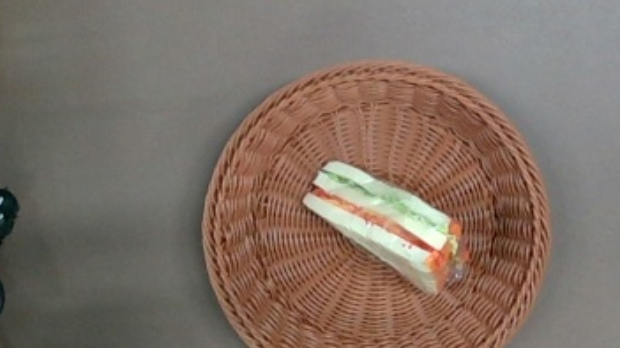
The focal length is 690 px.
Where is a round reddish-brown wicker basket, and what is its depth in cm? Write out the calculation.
Position in the image: (264, 281)
Edge pixels: (202, 230), (548, 230)
Span in the image = 548 - 202 = 346 px
Real span ≈ 29.4 cm
Depth = focal length · real span / span in the image = 690 · 29.4 / 346 = 58.6 cm
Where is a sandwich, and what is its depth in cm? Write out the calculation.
Position in the image: (385, 225)
Edge pixels: (370, 251), (412, 193)
Span in the image = √((412 - 370)² + (251 - 193)²) = 72 px
Real span ≈ 5.7 cm
Depth = focal length · real span / span in the image = 690 · 5.7 / 72 = 54.6 cm
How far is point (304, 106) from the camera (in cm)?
58.7
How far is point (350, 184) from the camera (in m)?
0.568
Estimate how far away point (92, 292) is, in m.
0.642
